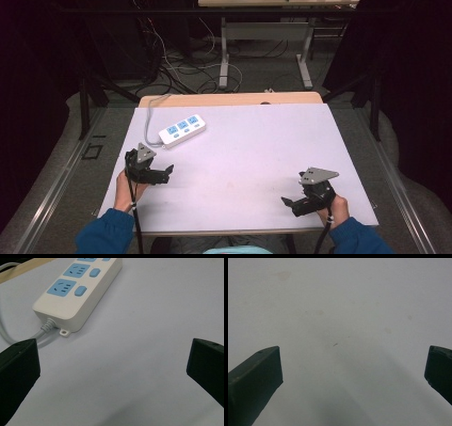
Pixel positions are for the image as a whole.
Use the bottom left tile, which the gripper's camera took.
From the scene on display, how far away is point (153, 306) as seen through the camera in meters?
0.211

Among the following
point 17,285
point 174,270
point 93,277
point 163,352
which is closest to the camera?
point 163,352

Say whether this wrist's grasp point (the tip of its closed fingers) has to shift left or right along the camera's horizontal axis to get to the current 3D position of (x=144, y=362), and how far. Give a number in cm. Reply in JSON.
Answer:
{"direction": "right", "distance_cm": 3.3}

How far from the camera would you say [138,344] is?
0.182 m

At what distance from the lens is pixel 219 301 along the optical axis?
0.665 ft

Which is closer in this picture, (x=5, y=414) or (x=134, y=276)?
(x=5, y=414)

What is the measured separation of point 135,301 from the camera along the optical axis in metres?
0.222

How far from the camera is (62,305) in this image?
0.193 m

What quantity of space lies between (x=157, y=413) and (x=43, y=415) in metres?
0.112

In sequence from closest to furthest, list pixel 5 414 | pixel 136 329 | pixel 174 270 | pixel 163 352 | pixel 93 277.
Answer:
1. pixel 5 414
2. pixel 163 352
3. pixel 136 329
4. pixel 93 277
5. pixel 174 270

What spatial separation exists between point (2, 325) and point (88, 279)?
15.4cm

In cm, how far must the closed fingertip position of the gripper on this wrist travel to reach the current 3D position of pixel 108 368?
6.4

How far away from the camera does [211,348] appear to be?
80 mm

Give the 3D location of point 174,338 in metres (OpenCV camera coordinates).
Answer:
(0.072, -0.004, 0.181)

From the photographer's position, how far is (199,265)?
24.8cm

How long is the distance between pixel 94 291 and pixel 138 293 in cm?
6.6

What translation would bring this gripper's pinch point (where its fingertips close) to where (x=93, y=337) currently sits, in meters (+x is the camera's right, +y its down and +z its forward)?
(-0.026, -0.008, 0.083)

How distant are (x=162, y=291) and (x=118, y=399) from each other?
0.163 metres

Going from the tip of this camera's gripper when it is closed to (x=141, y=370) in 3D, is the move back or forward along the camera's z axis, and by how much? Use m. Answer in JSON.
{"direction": "forward", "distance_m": 0.052}

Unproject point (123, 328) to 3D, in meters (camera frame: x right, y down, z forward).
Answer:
(0.014, -0.018, 0.197)

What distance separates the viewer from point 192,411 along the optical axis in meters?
0.138

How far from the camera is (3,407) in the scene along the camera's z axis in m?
0.060

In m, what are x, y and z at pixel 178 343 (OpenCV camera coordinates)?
(0.074, 0.002, 0.176)

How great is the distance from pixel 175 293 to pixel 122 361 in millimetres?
128

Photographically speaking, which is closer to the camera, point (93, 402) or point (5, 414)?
point (5, 414)

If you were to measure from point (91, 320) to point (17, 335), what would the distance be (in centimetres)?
11.1

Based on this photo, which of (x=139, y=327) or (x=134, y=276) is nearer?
(x=139, y=327)
